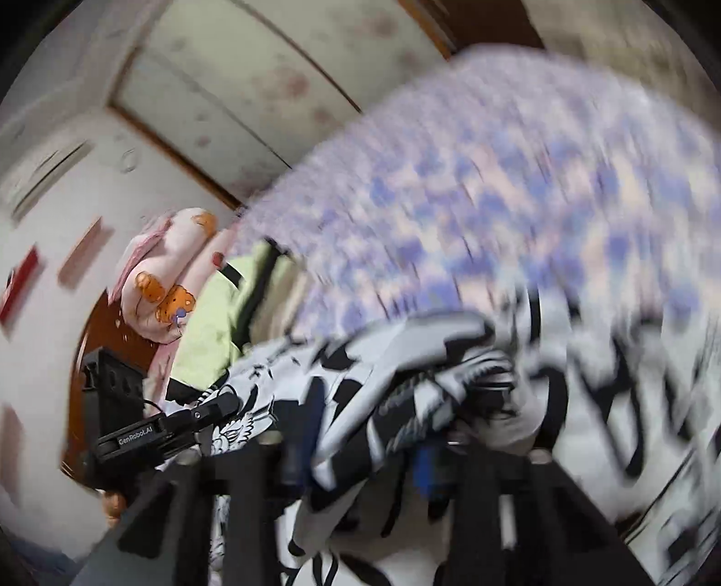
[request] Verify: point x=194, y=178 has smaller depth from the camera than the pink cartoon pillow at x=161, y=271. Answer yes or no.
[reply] no
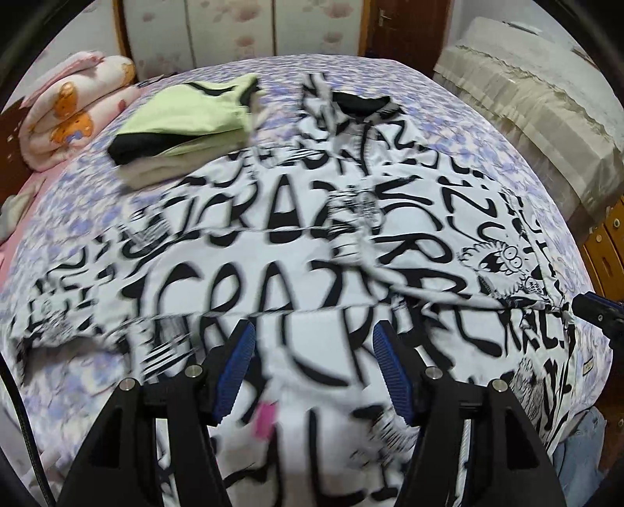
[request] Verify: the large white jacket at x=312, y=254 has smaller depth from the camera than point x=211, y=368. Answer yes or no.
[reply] no
